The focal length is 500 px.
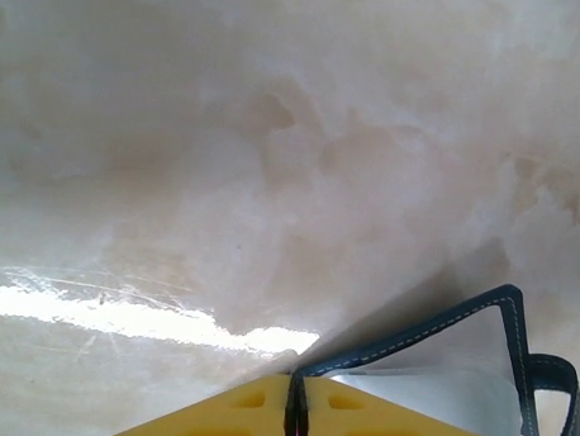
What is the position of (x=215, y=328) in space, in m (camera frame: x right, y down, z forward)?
(-0.022, 0.032, 0.146)

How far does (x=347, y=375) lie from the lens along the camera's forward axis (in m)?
0.162

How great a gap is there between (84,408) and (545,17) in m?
0.181

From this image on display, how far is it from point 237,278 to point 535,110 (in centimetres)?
11.3

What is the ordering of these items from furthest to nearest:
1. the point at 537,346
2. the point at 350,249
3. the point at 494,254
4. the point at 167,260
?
the point at 537,346 > the point at 494,254 > the point at 350,249 > the point at 167,260

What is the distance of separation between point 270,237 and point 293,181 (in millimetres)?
17

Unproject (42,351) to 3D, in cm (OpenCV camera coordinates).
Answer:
(-6.4, 3.5, 12.8)

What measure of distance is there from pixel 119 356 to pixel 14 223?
0.046 metres

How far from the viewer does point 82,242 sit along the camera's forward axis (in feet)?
0.405

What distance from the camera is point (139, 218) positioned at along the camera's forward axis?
0.127 metres

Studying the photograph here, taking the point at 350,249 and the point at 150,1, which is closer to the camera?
the point at 150,1

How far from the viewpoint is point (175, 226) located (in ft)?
0.430

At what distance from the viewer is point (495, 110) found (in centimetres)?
15.9

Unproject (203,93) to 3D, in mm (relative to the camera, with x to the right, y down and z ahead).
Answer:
(-21, -31, 122)

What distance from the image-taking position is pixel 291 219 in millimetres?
144

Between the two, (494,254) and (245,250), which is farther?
(494,254)

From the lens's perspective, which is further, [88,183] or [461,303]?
[461,303]

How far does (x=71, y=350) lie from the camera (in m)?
0.131

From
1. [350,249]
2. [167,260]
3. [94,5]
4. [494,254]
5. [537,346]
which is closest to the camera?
[94,5]

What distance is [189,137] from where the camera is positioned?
0.125m

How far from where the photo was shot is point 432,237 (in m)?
0.167

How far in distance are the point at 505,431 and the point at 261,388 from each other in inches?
5.35
